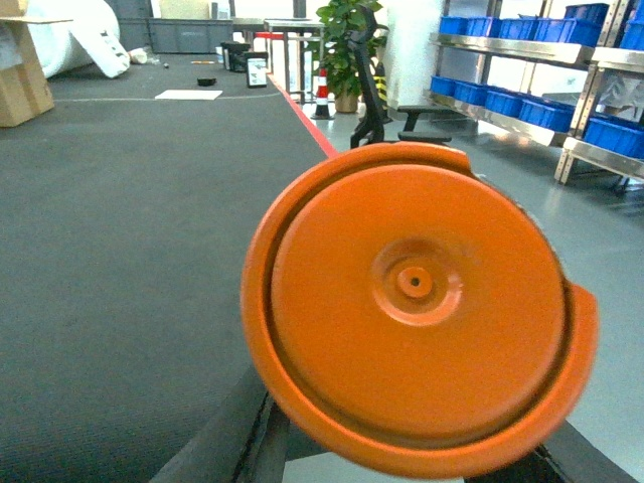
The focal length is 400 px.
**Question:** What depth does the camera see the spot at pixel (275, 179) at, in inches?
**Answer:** Roughly 31.8 in from the viewpoint.

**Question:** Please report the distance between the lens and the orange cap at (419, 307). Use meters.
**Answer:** 0.066 m, roughly.

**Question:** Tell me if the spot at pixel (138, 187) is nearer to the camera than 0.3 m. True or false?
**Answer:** false

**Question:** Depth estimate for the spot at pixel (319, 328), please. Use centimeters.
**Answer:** The depth is 6.6 cm.

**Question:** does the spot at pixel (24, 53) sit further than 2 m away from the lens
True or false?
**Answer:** false

